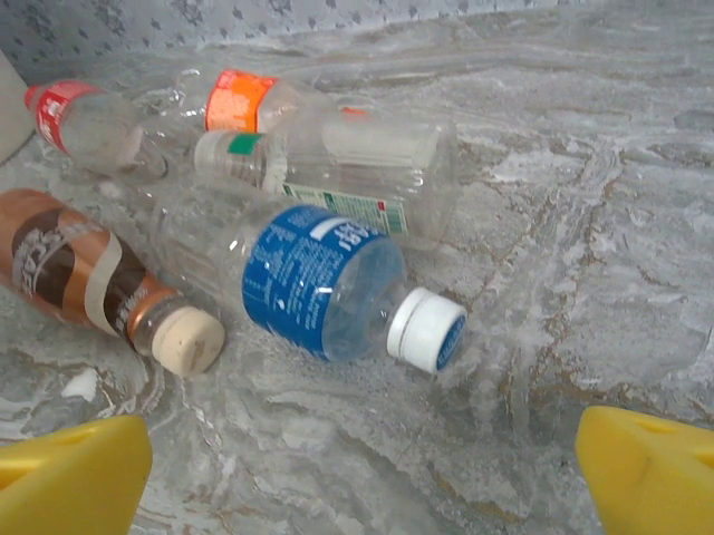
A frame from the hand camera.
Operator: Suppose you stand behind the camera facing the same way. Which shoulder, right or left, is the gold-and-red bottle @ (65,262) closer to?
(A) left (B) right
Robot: A
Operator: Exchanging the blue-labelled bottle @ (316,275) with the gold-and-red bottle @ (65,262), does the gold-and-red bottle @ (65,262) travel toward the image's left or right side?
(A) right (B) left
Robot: A
